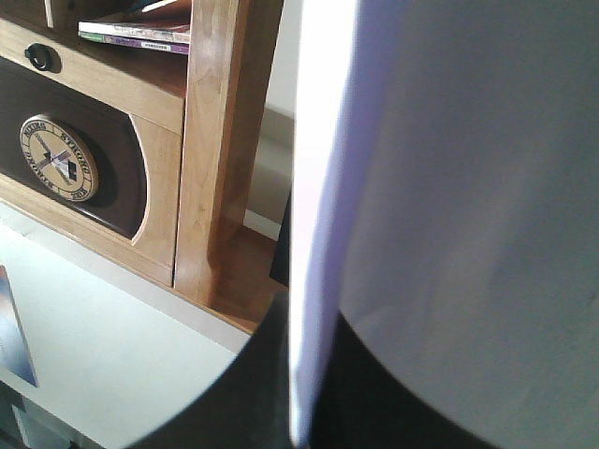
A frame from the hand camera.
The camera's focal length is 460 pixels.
proximity winner the point at <201, 167> vs the point at <333, 179> = The point at <333, 179>.
excess range of the point at <374, 164> relative to the point at <316, 161> = 0.357 m.
range delta the point at <423, 48> minus the point at <248, 352> = 0.266 m.
viewer distance to the point at <150, 106> = 0.649 m.
distance from the point at <150, 106> to the point at <423, 48> = 0.424 m.
the point at <316, 161> ↔ the point at <201, 167> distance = 0.624 m.
